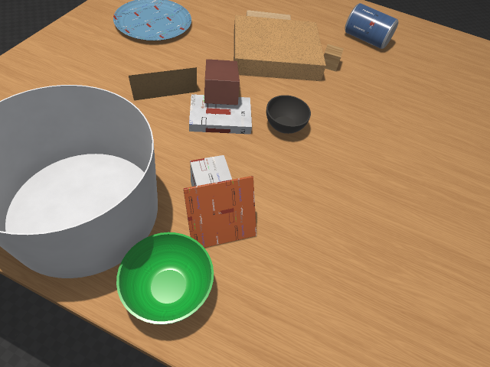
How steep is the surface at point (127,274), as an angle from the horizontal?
66°
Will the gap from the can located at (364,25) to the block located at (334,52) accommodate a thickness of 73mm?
yes
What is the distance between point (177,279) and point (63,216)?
204mm
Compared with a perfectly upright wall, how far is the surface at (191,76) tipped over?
0°
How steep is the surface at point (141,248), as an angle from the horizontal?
73°
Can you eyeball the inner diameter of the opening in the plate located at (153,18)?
179mm
